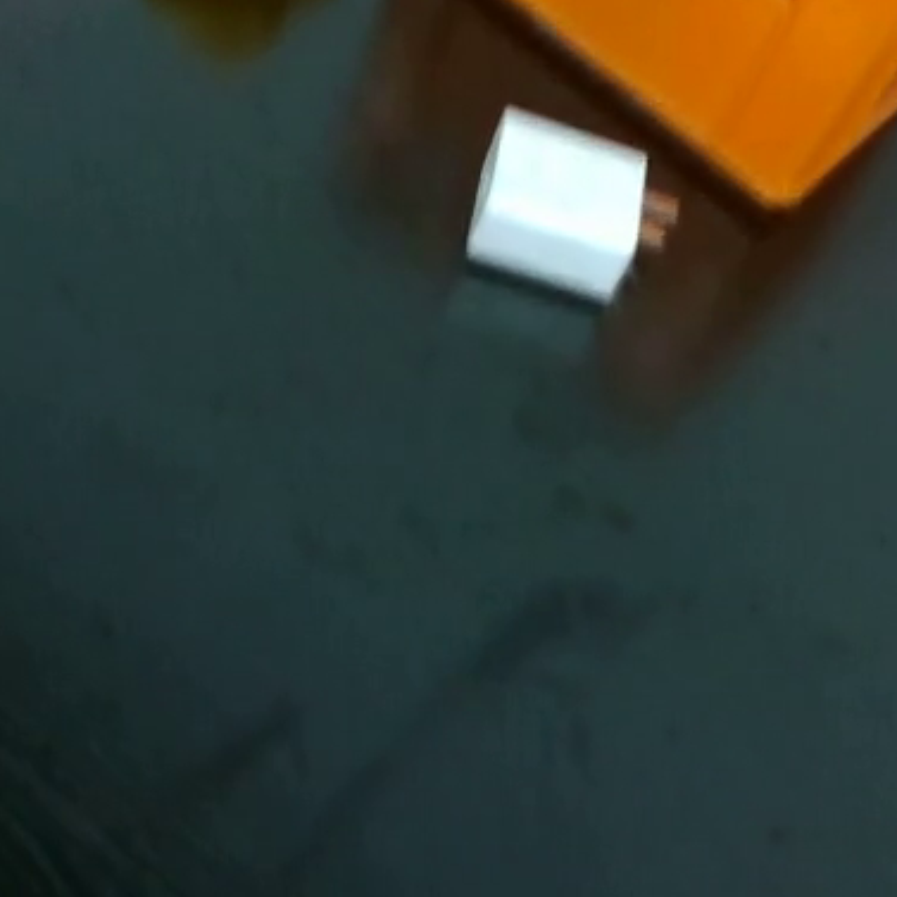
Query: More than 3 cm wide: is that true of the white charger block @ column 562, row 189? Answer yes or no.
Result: yes
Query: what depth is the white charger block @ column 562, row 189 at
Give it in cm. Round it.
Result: 48
